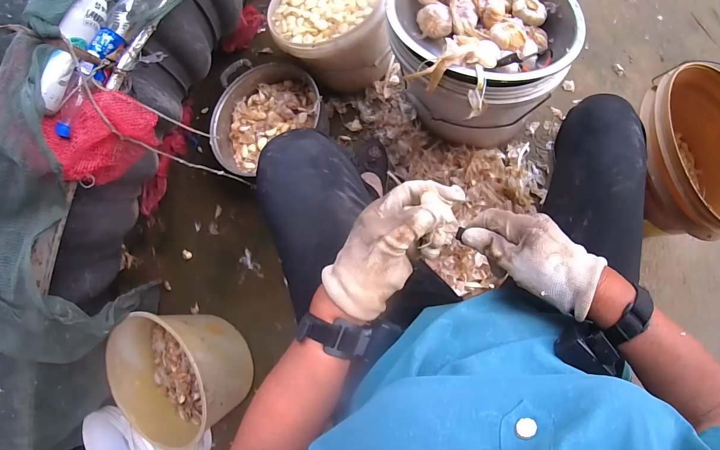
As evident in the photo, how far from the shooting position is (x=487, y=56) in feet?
1.45

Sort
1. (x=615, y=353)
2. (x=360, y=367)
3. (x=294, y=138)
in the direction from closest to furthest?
(x=615, y=353) < (x=360, y=367) < (x=294, y=138)

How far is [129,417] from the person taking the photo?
2.084 ft

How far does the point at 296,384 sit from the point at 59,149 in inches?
17.74

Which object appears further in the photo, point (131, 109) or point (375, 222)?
point (131, 109)

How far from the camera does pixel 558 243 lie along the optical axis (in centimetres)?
27.8

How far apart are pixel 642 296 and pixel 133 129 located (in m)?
0.62

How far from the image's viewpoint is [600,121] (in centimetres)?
34.2

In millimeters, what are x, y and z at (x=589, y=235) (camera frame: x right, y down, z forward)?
(250, 6, 340)

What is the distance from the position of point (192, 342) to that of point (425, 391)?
59.3cm

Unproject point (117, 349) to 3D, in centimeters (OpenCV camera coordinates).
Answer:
(-59.0, 28.3, 69.6)

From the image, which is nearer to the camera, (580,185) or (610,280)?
(610,280)

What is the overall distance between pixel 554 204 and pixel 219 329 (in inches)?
29.84

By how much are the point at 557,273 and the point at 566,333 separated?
0.209ft

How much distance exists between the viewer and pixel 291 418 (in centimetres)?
29.6

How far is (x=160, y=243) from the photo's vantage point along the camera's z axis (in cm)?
97.9

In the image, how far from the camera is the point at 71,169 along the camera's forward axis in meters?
0.39

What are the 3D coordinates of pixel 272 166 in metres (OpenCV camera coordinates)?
(-0.100, -0.067, 0.407)

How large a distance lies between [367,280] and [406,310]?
0.339 feet

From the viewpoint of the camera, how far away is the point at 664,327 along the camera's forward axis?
0.728 feet

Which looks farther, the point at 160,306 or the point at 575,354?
the point at 160,306

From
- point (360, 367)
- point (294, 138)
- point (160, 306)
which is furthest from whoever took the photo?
point (160, 306)

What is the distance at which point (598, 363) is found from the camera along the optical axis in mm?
254
